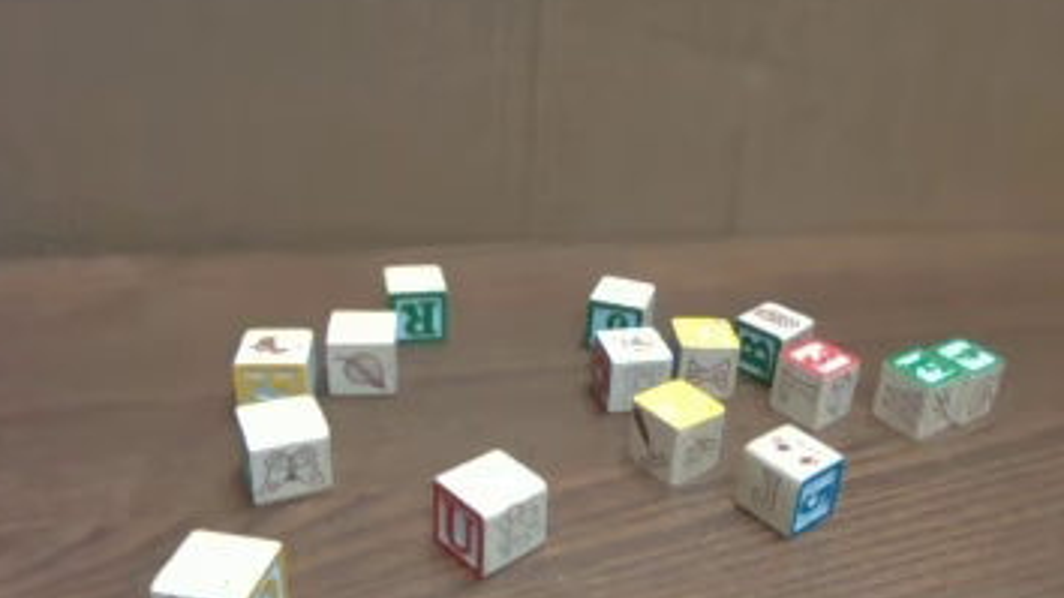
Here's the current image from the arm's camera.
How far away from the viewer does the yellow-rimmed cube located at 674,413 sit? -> 416 mm
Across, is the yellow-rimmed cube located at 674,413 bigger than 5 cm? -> no
